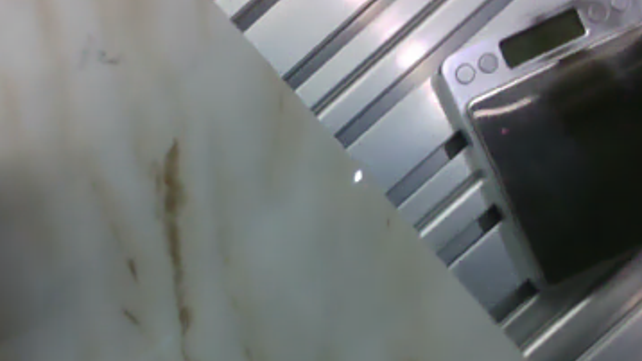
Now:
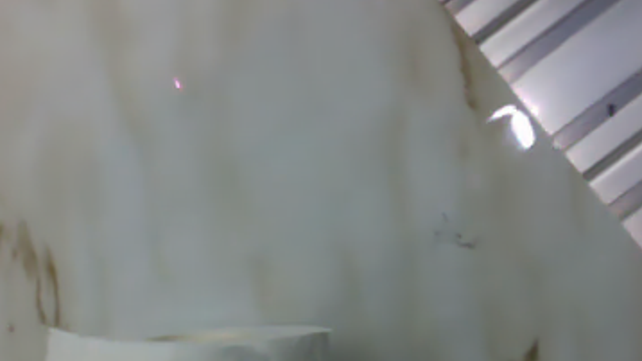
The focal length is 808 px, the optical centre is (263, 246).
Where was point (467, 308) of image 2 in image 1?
[113, 117]
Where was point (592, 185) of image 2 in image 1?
[216, 2]
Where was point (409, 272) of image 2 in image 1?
[60, 88]
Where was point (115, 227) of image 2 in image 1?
out of view
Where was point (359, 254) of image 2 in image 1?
[14, 75]
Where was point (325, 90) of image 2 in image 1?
out of view
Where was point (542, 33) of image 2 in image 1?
out of view
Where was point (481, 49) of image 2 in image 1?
out of view
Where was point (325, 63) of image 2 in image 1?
out of view
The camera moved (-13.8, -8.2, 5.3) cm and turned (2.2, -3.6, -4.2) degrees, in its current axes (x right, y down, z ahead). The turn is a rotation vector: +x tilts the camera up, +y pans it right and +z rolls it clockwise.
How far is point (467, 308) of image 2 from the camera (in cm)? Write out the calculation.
Same point in image 1: (113, 117)
Lens distortion: small
With the camera's turn undone = (113, 117) rotated by (-2.2, 3.6, 4.2) degrees = (174, 141)
Shift in x = 174 - 467 = -293 px
Pixels from centre = 174 - 263 = -89 px
Depth = (focal length * move right - pixels from centre * move ahead) / shift = (808 * (-13.8) - (-89) * 5.3) / (-293) = (-11150.4 - (-471.7)) / (-293) = -10678.7 / (-293) = 36.4 cm
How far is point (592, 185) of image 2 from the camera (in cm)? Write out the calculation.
Same point in image 1: (216, 2)
Lens distortion: small
With the camera's turn undone = (216, 2) rotated by (-2.2, 3.6, 4.2) degrees = (284, 35)
Shift in x = 284 - 592 = -308 px
Pixels from centre = 284 - 263 = 21 px
Depth = (focal length * move right - pixels from centre * move ahead) / shift = (808 * (-13.8) - 21 * 5.3) / (-308) = (-11150.4 - 111.3) / (-308) = -11261.7 / (-308) = 36.6 cm
